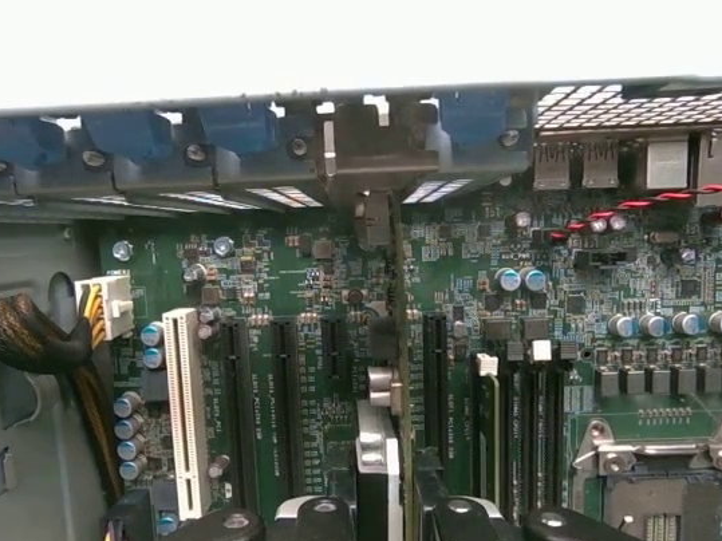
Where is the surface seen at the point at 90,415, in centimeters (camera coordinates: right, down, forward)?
(-10.8, 5.8, 20.6)

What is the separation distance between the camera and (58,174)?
0.344ft

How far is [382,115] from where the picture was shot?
10.3 centimetres

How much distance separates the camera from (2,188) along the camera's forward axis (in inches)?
4.17

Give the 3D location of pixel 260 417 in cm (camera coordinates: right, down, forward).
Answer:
(-4.2, 6.2, 21.9)

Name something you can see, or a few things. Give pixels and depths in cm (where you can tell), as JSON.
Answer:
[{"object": "processor socket", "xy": [661, 492], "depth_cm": 21.5}, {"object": "motherboard", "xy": [292, 259], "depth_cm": 21.5}, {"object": "gpu", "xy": [381, 484]}]

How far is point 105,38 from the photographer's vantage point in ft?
0.205

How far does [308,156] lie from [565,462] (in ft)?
0.592

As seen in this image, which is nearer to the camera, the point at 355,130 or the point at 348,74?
the point at 348,74

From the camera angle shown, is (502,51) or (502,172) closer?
(502,51)

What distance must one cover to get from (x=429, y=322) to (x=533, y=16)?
6.13 inches

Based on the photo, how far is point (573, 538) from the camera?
88 mm

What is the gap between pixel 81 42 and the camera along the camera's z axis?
2.46 inches

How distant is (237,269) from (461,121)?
14.2 centimetres

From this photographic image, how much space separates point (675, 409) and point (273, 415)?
16.7 cm

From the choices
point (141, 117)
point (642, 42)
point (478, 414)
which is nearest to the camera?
point (642, 42)

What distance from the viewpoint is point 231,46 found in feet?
0.205

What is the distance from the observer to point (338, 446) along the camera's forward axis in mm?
218
